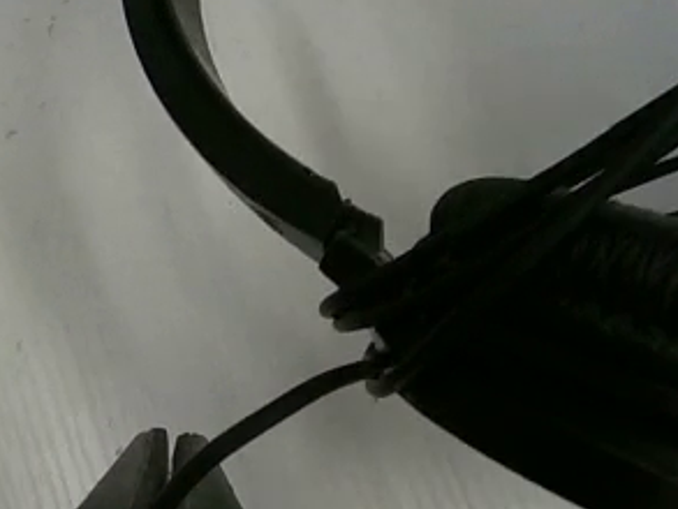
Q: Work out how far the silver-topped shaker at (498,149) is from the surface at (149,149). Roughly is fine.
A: I can't spot any silver-topped shaker.
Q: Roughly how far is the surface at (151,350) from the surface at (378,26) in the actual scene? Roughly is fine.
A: I get 110 mm.
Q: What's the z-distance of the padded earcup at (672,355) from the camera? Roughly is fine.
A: The padded earcup at (672,355) sits about 114 mm away.
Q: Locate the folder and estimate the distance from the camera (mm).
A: No folder in view, so I can't say.
